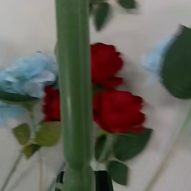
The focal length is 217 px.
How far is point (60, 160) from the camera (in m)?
0.40
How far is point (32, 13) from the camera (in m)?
0.50
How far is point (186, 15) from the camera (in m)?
0.36
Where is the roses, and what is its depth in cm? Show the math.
Location: (118, 110)
Endpoints: (119, 90), (119, 132)
Apparent size = 132 − 90 = 42 px
Physical size ≈ 6.1 cm
Distance from the camera = focal length × physical size / apparent size = 217 × 6.1 / 42 = 31.5 cm
